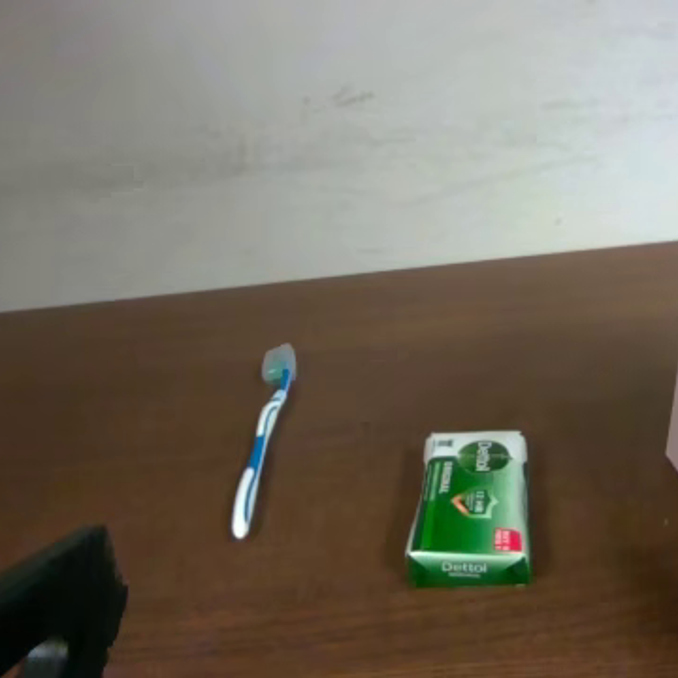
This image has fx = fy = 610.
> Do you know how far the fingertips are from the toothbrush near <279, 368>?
The toothbrush near <279, 368> is 38 centimeters away.
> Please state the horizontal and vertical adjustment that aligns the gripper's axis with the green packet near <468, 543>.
Move the gripper 2 centimeters right and 13 centimeters down.
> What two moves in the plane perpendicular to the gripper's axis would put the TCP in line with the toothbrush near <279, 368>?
The sideways and vertical offset from the gripper's axis to the toothbrush near <279, 368> is 10 centimeters left and 15 centimeters down.
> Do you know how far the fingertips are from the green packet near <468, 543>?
The green packet near <468, 543> is 19 centimeters away.
